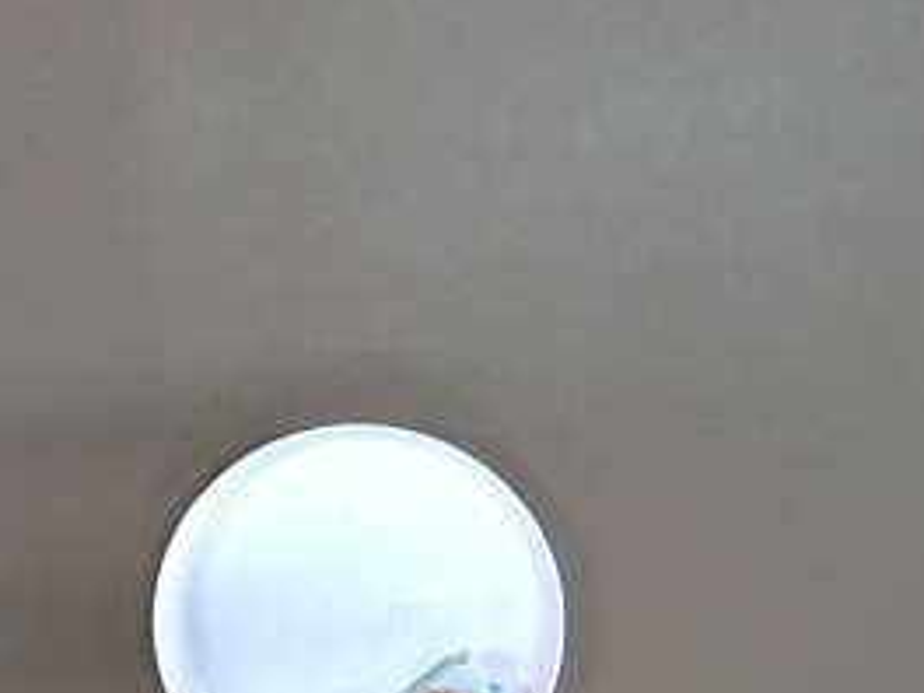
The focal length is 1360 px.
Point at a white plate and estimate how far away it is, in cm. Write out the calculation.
Pixel: (355, 554)
Opposite edges: (155, 623), (561, 623)
Size in pixels = 561 - 155 = 406 px
Actual size: about 18.3 cm
Depth = focal length * actual size / size in pixels = 1360 * 18.3 / 406 = 61.3 cm
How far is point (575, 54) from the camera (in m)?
0.59
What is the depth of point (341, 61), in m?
0.59
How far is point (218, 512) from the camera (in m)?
0.61
